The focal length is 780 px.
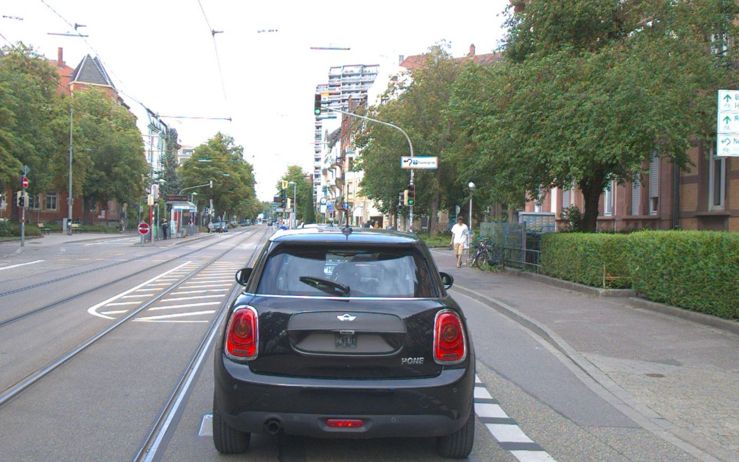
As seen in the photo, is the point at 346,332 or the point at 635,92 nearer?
the point at 346,332

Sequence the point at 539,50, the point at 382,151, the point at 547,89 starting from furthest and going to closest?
the point at 382,151
the point at 539,50
the point at 547,89

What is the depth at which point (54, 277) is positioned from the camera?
799 inches

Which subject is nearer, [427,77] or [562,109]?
[562,109]

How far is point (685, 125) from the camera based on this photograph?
53.7 feet

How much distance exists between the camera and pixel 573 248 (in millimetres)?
17757

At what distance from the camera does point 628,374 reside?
8.21 meters

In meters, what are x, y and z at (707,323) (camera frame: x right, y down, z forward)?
(4.87, 1.27, 11.49)

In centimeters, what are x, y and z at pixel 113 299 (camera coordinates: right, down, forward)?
(-495, 126, 1504)

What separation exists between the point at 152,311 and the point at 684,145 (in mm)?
11222

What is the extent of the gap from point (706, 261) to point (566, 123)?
6198 millimetres

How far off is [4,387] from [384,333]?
4.17 m

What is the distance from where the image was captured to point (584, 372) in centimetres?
851

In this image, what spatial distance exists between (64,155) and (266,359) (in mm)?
70483

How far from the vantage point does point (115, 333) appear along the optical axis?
10.6 m

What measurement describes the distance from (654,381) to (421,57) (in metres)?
49.9

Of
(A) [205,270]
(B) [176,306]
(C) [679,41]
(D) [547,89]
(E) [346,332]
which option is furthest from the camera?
(A) [205,270]

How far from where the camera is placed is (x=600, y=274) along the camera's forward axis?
16.3 meters

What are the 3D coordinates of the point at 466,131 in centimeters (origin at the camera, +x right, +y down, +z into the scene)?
(243, -235, 1961)

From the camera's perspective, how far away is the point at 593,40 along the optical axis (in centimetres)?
1953

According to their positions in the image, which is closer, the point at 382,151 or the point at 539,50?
the point at 539,50

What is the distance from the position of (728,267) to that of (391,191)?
47.5 m

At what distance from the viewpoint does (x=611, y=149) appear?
16.6 m
